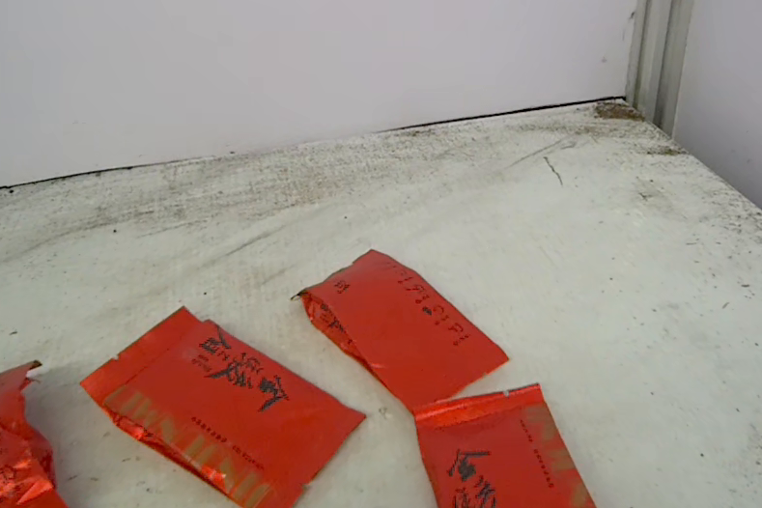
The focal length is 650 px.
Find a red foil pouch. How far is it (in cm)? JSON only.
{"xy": [190, 390], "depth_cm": 26.6}
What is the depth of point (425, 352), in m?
0.29
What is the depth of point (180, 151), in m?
0.45
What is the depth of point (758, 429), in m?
0.27
